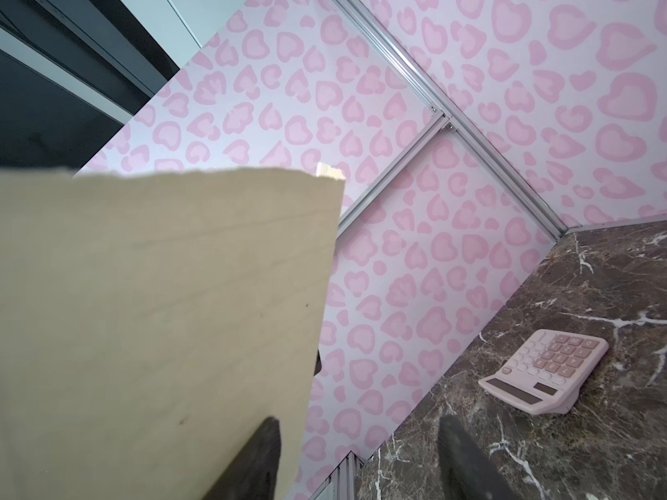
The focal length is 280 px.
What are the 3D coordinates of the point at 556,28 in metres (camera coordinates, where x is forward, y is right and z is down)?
(0.395, 0.336, -0.313)

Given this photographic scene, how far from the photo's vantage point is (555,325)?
0.44m

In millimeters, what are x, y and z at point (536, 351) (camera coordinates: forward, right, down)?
(405, 312, 146)

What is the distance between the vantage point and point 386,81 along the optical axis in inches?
28.38

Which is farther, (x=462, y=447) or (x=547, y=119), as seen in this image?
(x=547, y=119)

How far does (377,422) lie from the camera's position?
0.69 metres

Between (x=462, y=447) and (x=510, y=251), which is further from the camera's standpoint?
(x=510, y=251)

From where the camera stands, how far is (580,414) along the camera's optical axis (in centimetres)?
31.2

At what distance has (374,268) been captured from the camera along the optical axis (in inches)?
27.90

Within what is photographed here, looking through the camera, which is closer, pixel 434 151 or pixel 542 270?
pixel 542 270

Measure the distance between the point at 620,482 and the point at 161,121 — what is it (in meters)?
1.00

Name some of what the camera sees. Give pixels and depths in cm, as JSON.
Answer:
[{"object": "pink calculator", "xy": [545, 372], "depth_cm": 36.4}]

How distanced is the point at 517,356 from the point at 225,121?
79.9cm

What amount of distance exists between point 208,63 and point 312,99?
0.908ft

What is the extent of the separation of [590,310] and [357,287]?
0.46m

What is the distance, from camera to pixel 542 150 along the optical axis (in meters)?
0.56

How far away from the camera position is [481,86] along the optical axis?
57.9 cm

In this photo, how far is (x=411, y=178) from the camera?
71.0cm
